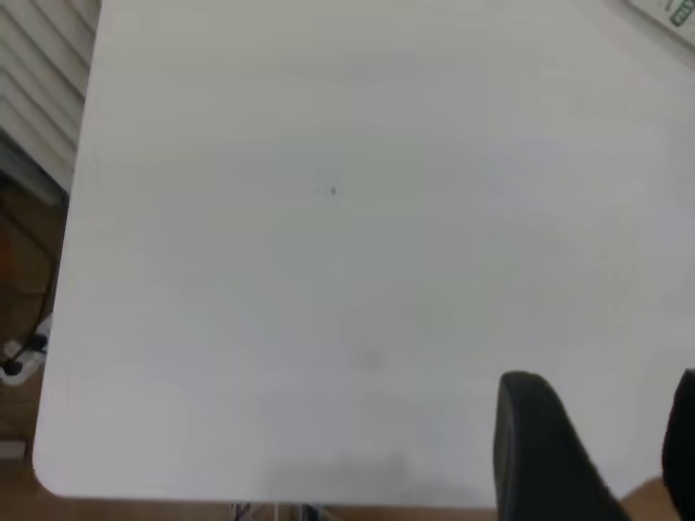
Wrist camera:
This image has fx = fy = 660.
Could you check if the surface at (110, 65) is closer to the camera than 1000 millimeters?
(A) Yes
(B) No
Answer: (A)
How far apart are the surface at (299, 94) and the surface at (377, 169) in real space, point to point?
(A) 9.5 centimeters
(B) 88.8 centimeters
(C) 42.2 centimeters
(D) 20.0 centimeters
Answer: (A)
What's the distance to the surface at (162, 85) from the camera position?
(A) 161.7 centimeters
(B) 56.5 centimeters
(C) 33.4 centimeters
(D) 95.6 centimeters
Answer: (B)
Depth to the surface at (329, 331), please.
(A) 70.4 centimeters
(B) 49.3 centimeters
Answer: (B)
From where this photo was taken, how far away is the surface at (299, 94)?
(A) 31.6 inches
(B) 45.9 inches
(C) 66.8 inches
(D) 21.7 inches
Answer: (D)
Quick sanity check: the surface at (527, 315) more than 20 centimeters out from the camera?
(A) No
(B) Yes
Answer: (B)
